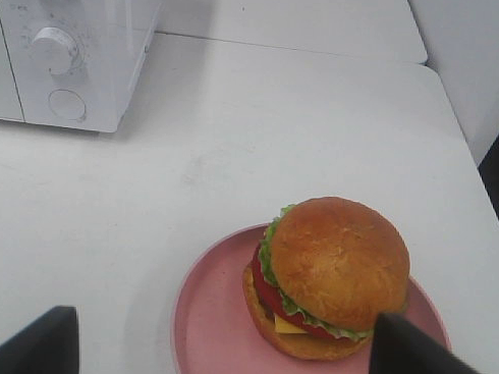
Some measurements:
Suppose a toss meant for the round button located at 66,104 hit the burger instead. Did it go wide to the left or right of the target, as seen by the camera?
right
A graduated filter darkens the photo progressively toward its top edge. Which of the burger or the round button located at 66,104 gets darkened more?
the round button
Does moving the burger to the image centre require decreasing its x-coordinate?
yes
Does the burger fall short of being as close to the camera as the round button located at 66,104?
no
